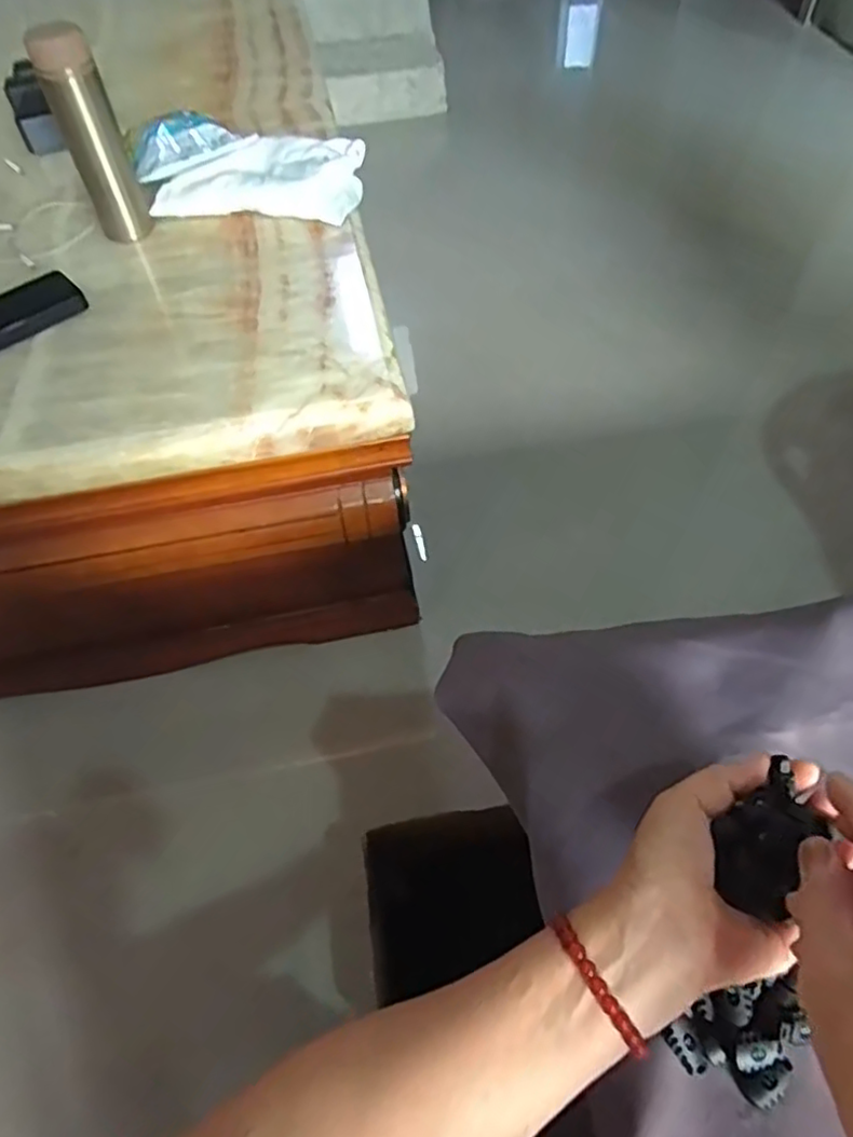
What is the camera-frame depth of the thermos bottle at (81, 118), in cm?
83.1
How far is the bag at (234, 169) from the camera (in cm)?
97.6
